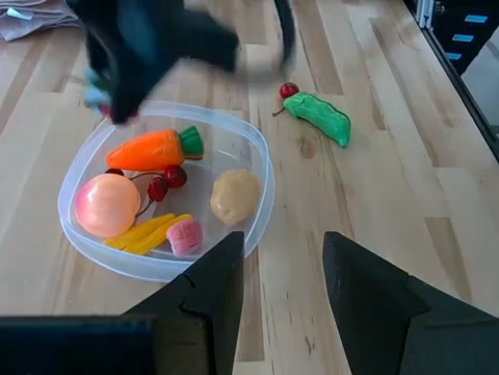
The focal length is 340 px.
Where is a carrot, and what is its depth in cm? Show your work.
Location: (160, 147)
Edges: (107, 163), (200, 139)
Apparent span = √((200 − 107)² + (163 − 139)²) = 96 px
Actual span ≈ 9.1 cm
Depth = focal length × actual span / apparent span = 340 × 9.1 / 96 = 32.2 cm
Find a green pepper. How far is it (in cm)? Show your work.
Location: (306, 107)
Edges: (291, 96), (350, 134)
Apparent span = √((350 − 291)² + (134 − 96)²) = 70 px
Actual span ≈ 8.7 cm
Depth = focal length × actual span / apparent span = 340 × 8.7 / 70 = 42.3 cm
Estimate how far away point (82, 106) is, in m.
0.391
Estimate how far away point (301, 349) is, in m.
0.272
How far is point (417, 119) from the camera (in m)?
0.461
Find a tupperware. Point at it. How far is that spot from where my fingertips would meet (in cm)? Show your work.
Where the fingertips would meet: pixel (290, 250), depth ≈ 11.0 cm
Tupperware: pixel (234, 142), depth ≈ 38.8 cm
Ahead = object depth − fingertip depth = 38.8 − 11.0 = 27.8 cm
Right of the fingertips ≈ -3.9 cm
Down from the fingertips ≈ -7.5 cm
Total distance = √(ahead² + right² + down²) = √(27.8² + (-3.9)² + (-7.5)²) = 29.1 cm
